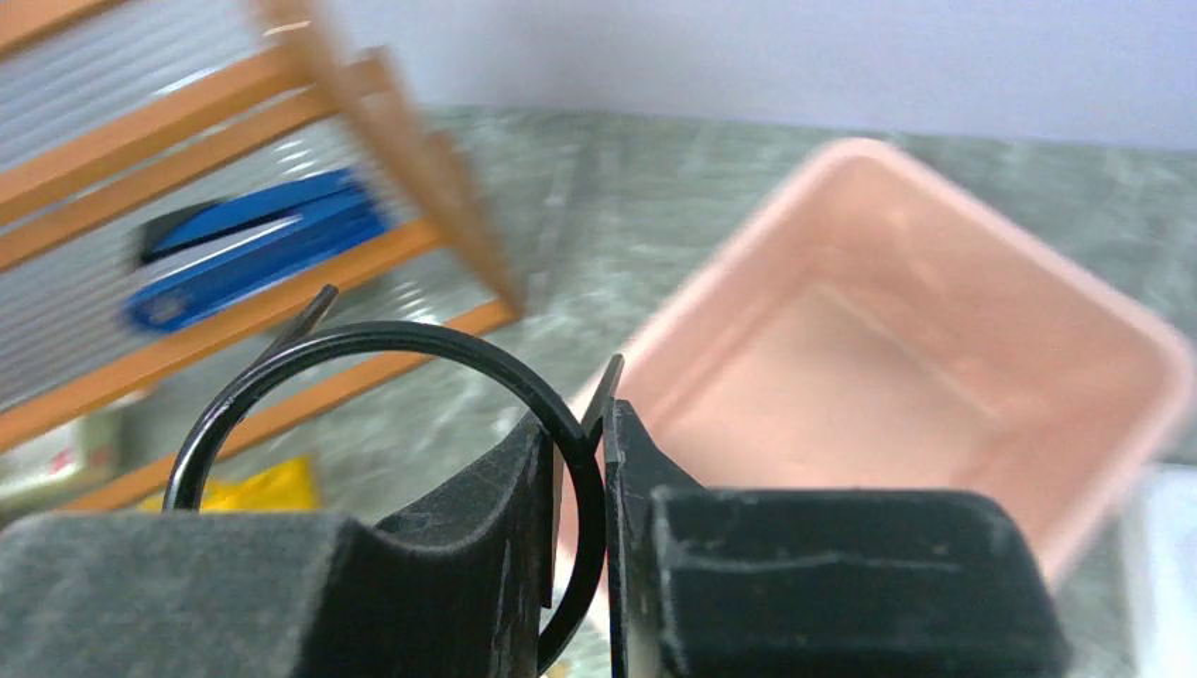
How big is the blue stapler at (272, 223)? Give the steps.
Actual size ~ 13.4 cm
Opposite edges: (145, 284), (359, 182)
Size in pixels = sqrt((359 - 145)**2 + (284 - 182)**2) = 237 px
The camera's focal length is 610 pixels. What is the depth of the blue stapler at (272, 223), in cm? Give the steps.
Depth = focal length * actual size / size in pixels = 610 * 13.4 / 237 = 34.5 cm
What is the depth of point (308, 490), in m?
0.471
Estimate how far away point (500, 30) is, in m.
0.485
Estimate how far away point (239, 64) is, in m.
0.227
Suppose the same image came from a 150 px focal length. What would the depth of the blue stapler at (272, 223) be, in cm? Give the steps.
Depth = focal length * actual size / size in pixels = 150 * 13.4 / 237 = 8.5 cm
